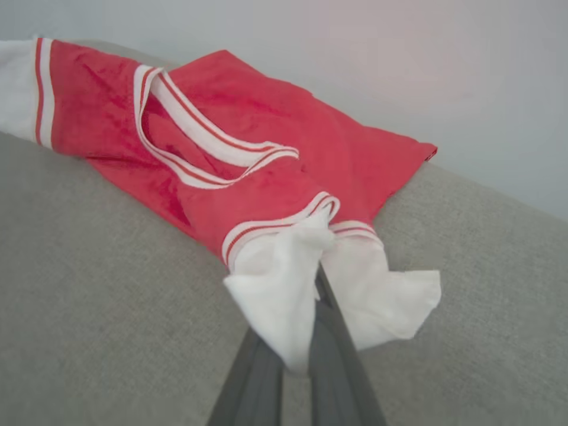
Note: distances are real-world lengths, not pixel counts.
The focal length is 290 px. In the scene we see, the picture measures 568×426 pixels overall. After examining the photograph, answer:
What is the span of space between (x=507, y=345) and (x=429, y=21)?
1.080 feet

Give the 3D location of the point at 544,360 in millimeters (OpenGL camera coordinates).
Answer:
(174, -99, -185)

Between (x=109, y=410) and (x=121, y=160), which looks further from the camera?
(x=121, y=160)

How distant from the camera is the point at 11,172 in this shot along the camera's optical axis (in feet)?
1.00

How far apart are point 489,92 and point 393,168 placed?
0.581ft

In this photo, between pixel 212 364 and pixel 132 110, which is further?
pixel 132 110

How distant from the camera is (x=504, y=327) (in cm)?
19.7

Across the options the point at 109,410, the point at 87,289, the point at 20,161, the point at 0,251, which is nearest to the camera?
the point at 109,410

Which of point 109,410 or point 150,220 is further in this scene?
point 150,220

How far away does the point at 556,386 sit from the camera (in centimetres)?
17.5

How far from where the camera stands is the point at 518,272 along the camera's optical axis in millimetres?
223

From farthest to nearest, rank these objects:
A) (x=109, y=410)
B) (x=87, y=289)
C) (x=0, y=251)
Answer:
(x=0, y=251)
(x=87, y=289)
(x=109, y=410)

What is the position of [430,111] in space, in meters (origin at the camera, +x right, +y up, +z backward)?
(0.197, 0.137, -0.387)

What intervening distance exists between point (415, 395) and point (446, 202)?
0.17 meters

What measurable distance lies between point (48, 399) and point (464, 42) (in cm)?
48.6

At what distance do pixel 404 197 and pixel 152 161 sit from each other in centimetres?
22.7

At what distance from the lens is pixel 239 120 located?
0.26 m

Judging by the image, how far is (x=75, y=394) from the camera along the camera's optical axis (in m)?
0.18

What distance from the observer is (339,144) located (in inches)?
10.12

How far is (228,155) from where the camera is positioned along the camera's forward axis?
0.24 m

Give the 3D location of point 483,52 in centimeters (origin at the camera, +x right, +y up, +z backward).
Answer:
(21.8, 17.6, -30.8)

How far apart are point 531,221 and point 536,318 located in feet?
0.32

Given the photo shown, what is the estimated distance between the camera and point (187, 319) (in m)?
0.20
